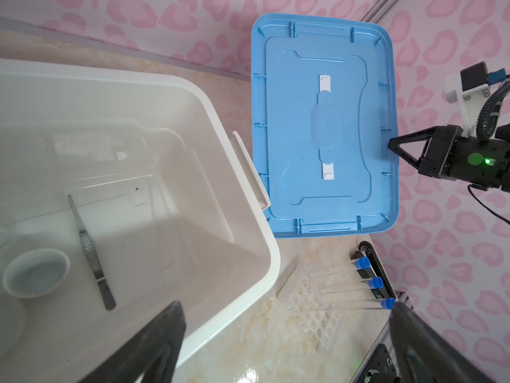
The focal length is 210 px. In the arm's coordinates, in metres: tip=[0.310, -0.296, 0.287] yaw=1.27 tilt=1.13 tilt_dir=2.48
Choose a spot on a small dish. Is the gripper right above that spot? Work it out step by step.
Small dish: at (36, 274)
Going straight down, the gripper lands at: (200, 322)
Offset right in the image ≈ -0.127 m
Offset up in the image ≈ 0.040 m
Image right, in the arm's axes = (cos(yaw), sin(yaw)) = (cos(1.27), sin(1.27)) = (0.296, 0.955)
Image up, in the arm's axes = (-sin(yaw), cos(yaw)) = (-0.955, 0.296)
Move = offset right × image right + offset up × image up = -0.127 × (0.296, 0.955) + 0.040 × (-0.955, 0.296) = (-0.076, -0.109) m
Goal = tip + move = (0.310, -0.296) + (-0.076, -0.109) = (0.234, -0.405) m
Distance to move = √((-0.076)² + (-0.109)²) = 0.133 m
Lined up (within 0.02 m)? 0.133 ≥ 0.02, so no
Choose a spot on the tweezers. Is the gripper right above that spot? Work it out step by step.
Tweezers: at (91, 252)
Going straight down, the gripper lands at: (200, 322)
Offset right in the image ≈ -0.094 m
Offset up in the image ≈ 0.073 m
Image right, in the arm's axes = (cos(yaw), sin(yaw)) = (cos(1.27), sin(1.27)) = (0.296, 0.955)
Image up, in the arm's axes = (-sin(yaw), cos(yaw)) = (-0.955, 0.296)
Move = offset right × image right + offset up × image up = -0.094 × (0.296, 0.955) + 0.073 × (-0.955, 0.296) = (-0.098, -0.068) m
Goal = tip + move = (0.310, -0.296) + (-0.098, -0.068) = (0.212, -0.364) m
Distance to move = √((-0.098)² + (-0.068)²) = 0.119 m
Lined up (within 0.02 m)? 0.119 ≥ 0.02, so no
